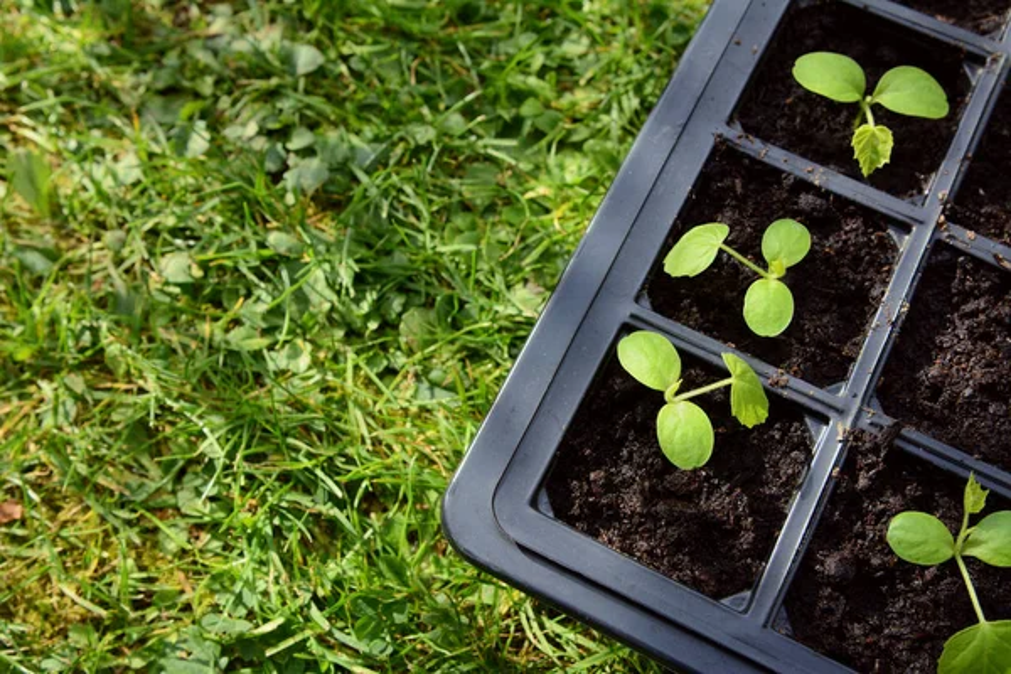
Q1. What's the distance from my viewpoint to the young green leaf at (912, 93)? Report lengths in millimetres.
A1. 373 millimetres.

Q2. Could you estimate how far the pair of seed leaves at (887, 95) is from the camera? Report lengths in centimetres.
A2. 38 centimetres.

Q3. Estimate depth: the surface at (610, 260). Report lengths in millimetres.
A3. 369 millimetres.

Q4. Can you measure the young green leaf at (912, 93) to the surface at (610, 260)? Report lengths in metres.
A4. 0.08 metres.

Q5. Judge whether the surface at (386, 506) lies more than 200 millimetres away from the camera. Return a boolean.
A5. True

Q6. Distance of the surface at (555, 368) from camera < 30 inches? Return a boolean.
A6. True

